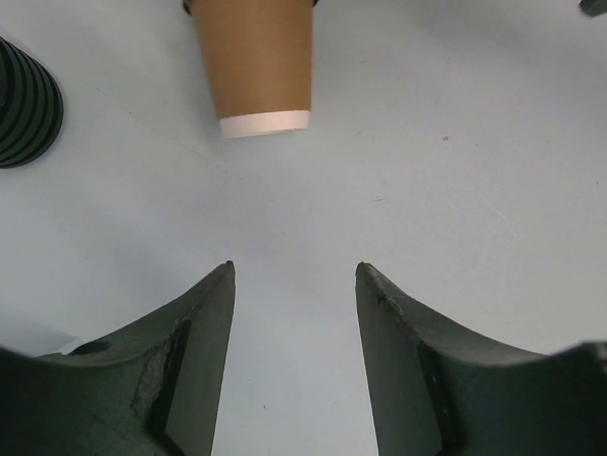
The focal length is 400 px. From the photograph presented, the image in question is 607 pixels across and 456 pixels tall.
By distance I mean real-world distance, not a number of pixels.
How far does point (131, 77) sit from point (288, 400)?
284 mm

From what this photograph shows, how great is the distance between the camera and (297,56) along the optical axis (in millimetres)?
255

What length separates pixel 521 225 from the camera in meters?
0.31

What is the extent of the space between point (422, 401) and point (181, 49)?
1.027 feet

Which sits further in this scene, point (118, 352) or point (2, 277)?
point (2, 277)

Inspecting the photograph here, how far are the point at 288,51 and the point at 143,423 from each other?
0.773ft

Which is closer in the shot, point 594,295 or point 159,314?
point 159,314

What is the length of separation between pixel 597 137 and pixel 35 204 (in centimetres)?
44.6

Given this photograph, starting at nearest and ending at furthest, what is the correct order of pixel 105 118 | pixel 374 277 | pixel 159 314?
pixel 159 314 → pixel 374 277 → pixel 105 118

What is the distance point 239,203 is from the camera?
31.1 cm

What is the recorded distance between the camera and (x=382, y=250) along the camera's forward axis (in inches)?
12.34

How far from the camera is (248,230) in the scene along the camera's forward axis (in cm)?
31.2

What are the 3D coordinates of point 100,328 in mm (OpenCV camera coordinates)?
(-162, 81, 314)

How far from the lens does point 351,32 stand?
307 mm

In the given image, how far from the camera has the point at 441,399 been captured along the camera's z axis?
0.200ft

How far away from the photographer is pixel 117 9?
0.999 feet

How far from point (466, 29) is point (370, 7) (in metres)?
0.08

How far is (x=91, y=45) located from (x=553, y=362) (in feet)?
1.19

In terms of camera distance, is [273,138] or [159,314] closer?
[159,314]

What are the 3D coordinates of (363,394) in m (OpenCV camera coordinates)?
(0.048, 0.133, 0.318)

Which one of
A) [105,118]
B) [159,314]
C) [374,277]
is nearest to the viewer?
[159,314]

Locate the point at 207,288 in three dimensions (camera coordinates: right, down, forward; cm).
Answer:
(-2.8, 1.8, 11.6)

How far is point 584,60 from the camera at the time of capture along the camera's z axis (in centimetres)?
30.8
